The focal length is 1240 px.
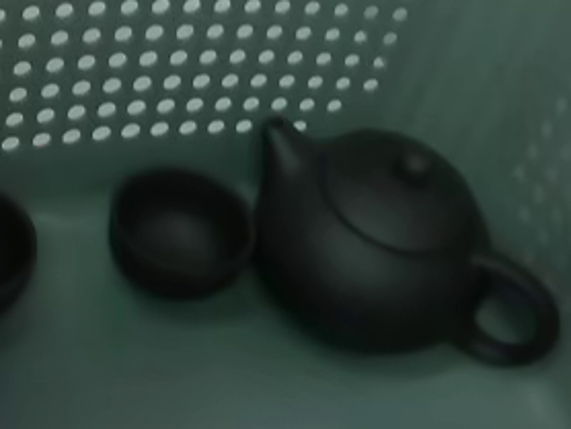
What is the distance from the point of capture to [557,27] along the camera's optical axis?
1.271ft

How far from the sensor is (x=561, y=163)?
15.72 inches

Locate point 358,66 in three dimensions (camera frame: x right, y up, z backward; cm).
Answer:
(2.5, 5.0, -42.2)

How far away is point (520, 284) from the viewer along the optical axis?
1.359ft

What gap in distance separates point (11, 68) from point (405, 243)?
0.133 metres

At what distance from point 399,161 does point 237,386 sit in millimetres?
89

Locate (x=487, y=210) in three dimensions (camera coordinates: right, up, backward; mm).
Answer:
(71, 2, -437)

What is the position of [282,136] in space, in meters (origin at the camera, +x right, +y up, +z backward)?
(-0.001, 0.026, -0.419)

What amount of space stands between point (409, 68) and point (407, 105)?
0.017 m

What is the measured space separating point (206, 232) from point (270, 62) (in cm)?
6.2

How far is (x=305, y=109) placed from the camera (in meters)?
0.432

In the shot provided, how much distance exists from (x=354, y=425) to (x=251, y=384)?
0.114 ft

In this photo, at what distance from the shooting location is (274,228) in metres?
0.408

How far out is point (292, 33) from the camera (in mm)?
401

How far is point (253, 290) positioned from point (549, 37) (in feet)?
0.419

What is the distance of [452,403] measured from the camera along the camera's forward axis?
0.414 metres

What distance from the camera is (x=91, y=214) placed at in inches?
16.64

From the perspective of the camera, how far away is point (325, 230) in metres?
0.396
